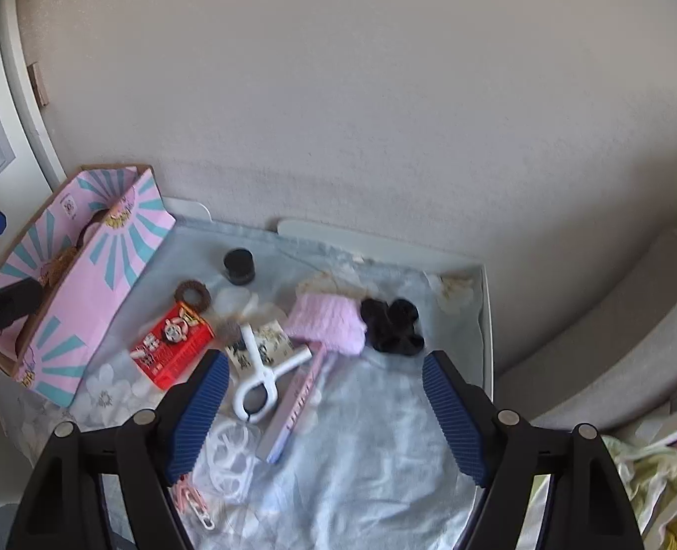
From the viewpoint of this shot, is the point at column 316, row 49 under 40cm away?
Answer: yes
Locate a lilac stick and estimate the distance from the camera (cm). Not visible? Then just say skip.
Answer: column 297, row 403, 25.7cm
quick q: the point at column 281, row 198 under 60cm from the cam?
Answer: yes
